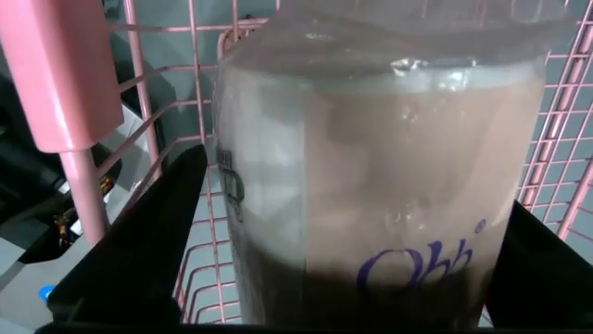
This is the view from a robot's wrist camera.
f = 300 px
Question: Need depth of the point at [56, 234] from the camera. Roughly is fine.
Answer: around 69 cm

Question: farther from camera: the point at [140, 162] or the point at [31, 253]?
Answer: the point at [31, 253]

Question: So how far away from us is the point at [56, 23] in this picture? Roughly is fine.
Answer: around 8 cm

